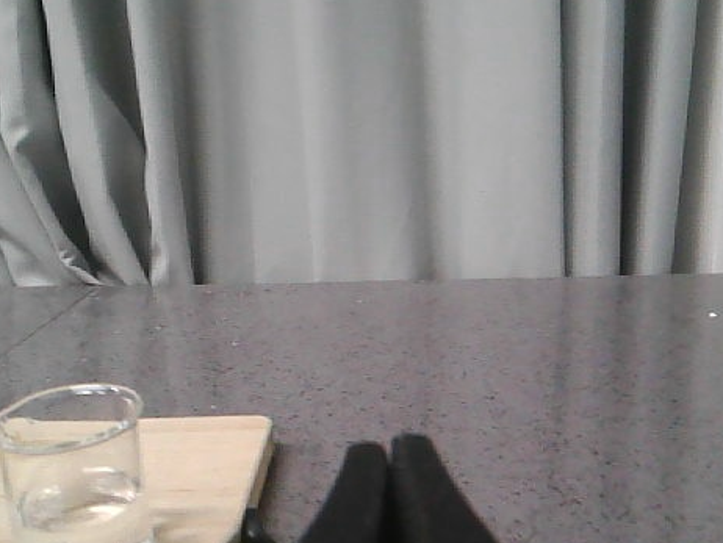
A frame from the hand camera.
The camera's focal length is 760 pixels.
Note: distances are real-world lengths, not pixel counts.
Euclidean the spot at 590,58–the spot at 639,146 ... 9.3 cm.
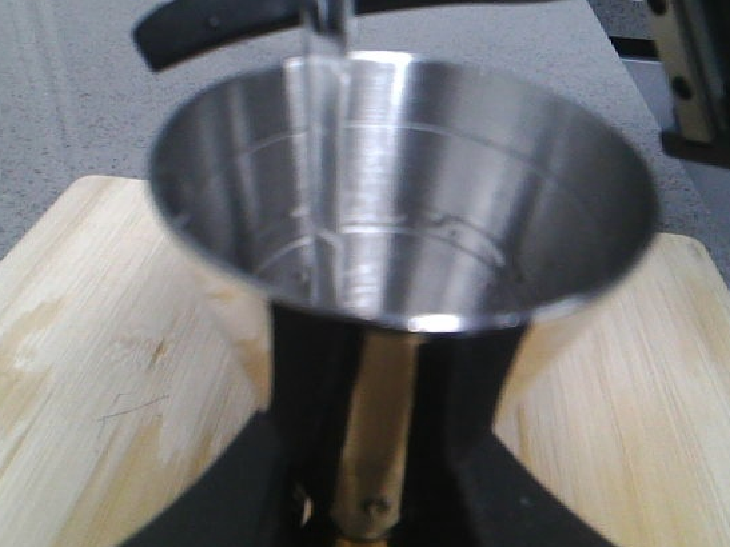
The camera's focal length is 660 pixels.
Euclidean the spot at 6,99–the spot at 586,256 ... 41.3 cm.
